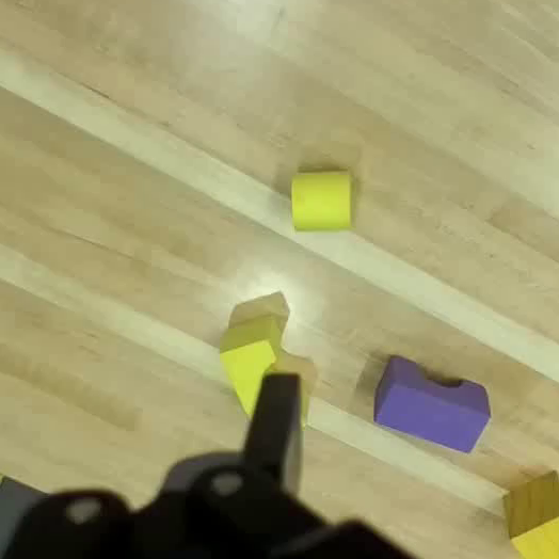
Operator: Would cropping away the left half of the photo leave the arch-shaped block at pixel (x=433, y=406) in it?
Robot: Yes.
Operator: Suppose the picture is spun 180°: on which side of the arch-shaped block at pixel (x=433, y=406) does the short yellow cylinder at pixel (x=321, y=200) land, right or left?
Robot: Right.
